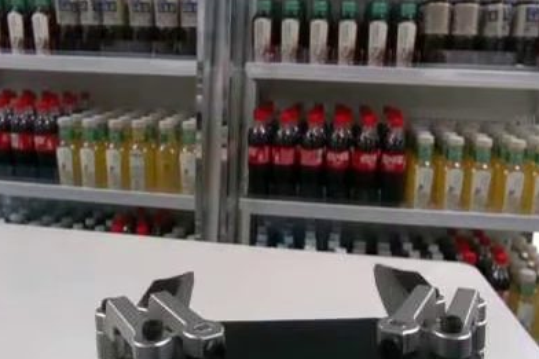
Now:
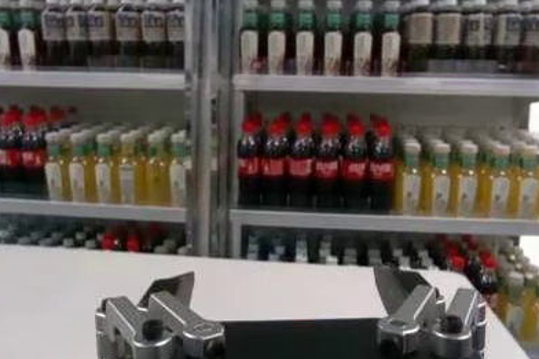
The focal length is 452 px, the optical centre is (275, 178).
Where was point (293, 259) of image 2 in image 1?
[302, 250]
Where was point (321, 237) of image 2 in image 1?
[330, 228]
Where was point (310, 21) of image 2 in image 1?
[324, 9]
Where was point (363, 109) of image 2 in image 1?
[376, 100]
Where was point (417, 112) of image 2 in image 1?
[431, 104]
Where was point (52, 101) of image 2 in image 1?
[65, 85]
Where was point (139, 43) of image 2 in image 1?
[152, 28]
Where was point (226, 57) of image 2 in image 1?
[238, 44]
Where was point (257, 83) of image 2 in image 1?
[270, 71]
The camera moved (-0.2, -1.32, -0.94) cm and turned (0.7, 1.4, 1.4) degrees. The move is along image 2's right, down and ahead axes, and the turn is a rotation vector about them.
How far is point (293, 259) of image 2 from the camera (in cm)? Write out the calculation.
In image 1: (302, 250)
Lens distortion: small
With the camera's turn undone = (302, 250) rotated by (-0.7, -1.4, -1.4) degrees = (293, 255)
Disparity in y = 255 − 259 = -4 px, too small to triangulate
Depth by eye ≈ 129.6 cm
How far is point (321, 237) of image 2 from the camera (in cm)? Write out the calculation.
In image 1: (330, 228)
Lens distortion: small
With the camera's turn undone = (330, 228) rotated by (-0.7, -1.4, -1.4) degrees = (320, 232)
Disparity in y = 232 − 237 = -5 px, too small to triangulate
Depth by eye ≈ 140.4 cm
